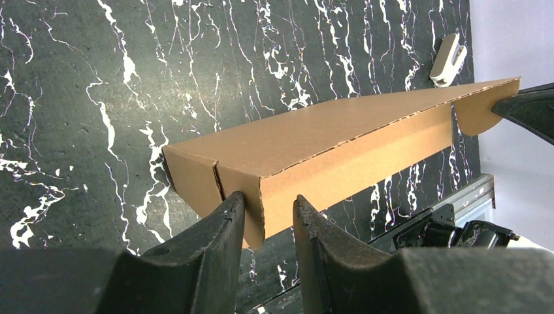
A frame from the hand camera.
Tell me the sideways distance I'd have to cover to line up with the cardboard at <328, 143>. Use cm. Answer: 4.0 cm to the right
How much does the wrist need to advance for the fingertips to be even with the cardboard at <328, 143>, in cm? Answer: approx. 4.6 cm
